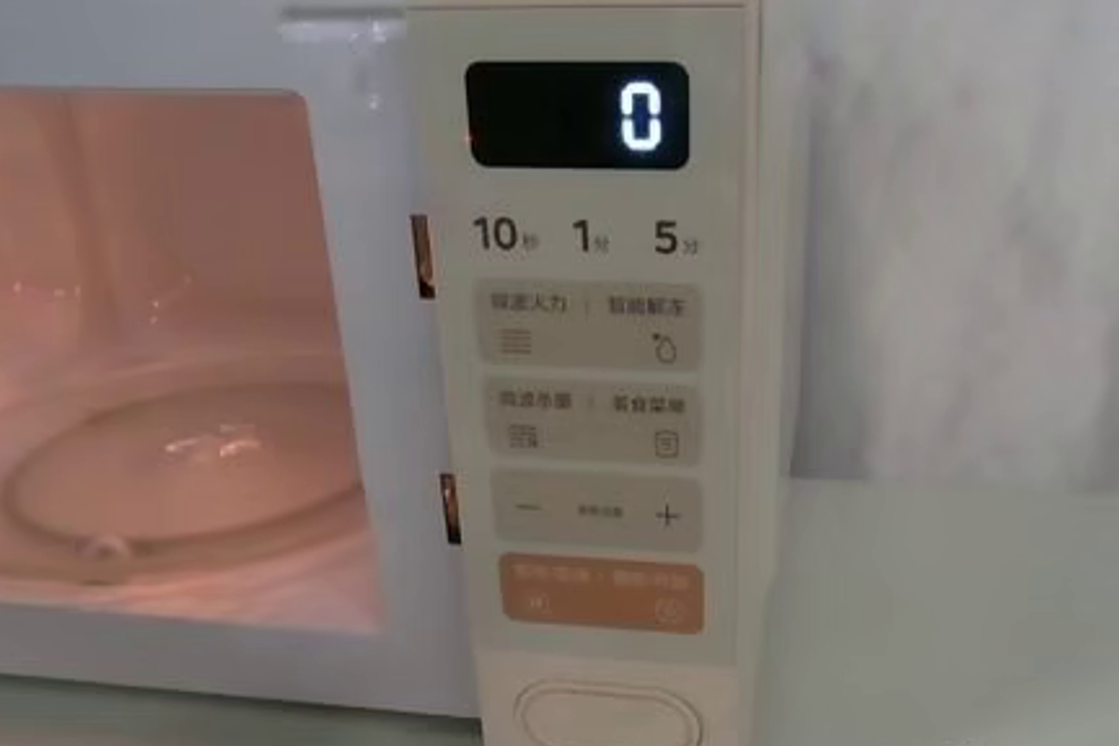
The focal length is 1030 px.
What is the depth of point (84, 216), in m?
0.532
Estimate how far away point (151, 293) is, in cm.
57.0
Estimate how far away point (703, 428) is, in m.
0.265
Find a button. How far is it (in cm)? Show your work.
Pixel: (612, 726)
Edges: (516, 716), (699, 731)
Span in the image = sqrt((699 - 516)^2 + (731 - 716)^2) = 184 px
Real span: about 5.6 cm
Distance from the camera = focal length * real span / span in the image = 1030 * 5.6 / 184 = 31.3 cm
